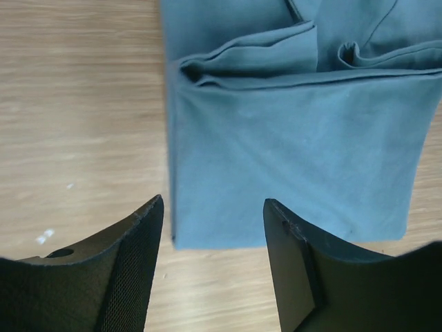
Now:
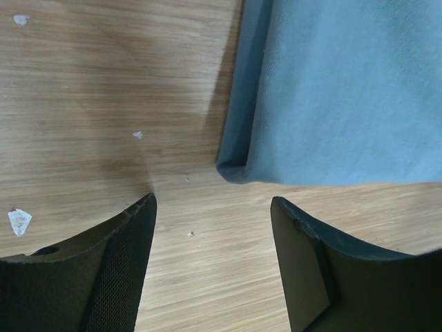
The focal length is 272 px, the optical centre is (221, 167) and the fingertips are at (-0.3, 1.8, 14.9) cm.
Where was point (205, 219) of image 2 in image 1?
[172, 267]
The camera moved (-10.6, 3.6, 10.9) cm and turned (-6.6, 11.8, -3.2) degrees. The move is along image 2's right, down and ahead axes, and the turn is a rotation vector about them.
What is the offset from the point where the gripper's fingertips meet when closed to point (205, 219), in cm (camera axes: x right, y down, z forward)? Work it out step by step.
Same point in image 1: (172, 267)
Lens distortion: small
Without the rotation = (172, 267) rotated by (6.6, -11.8, 3.2) degrees = (109, 233)
Shift in x = 109 - 205 = -96 px
Pixels from centre = 109 - 221 = -112 px
Depth = (focal length · move right - pixels from centre · move ahead) / shift = (272 · (-10.6) - (-112) · 10.9) / (-96) = (-2883.2 - (-1220.8)) / (-96) = -1662.4 / (-96) = 17.3 cm
Right of the camera = (x - centre x) · depth / focal length = (205 - 221) · 17.3 / 272 = -1.0 cm
Down from the camera = (y - centre y) · depth / focal length = (219 - 167) · 17.3 / 272 = 3.3 cm
From the fingertips = (right, down, depth) - fingertips = (-1.0, 3.3, 17.3) - (-0.3, 1.8, 14.9) = (-0.7, 1.5, 2.4) cm
Between the fingers? no
